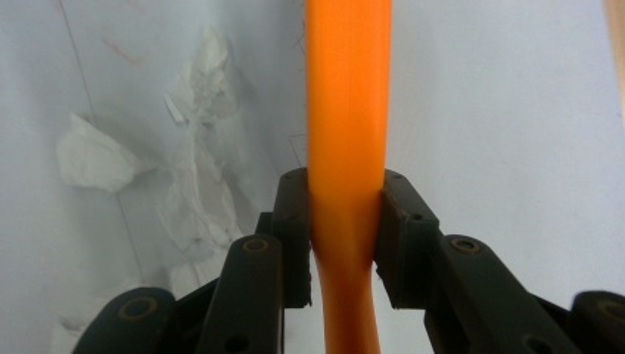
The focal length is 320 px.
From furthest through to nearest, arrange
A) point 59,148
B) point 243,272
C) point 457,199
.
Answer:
point 457,199 → point 59,148 → point 243,272

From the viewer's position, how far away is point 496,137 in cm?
18.1

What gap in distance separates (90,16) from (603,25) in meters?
0.278

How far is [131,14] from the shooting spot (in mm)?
146

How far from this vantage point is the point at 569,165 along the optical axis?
0.628 ft

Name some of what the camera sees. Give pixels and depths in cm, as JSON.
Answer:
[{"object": "orange brush handle", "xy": [347, 103], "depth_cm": 8.3}]

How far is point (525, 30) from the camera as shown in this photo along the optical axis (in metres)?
0.181

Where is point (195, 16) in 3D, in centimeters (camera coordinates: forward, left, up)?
(15.1, 5.5, 7.6)

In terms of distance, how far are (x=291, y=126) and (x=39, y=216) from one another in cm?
12.2

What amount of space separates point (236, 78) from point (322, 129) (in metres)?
0.087

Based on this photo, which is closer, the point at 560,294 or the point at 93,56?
the point at 93,56

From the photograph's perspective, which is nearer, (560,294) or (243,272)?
(243,272)

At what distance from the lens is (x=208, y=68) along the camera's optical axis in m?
0.153

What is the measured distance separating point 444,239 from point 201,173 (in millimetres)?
118

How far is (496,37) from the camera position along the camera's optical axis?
17.8cm

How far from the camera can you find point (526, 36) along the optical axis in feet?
0.595

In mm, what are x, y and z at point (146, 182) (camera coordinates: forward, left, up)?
(150, 78, -2)

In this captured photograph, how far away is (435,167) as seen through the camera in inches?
6.89
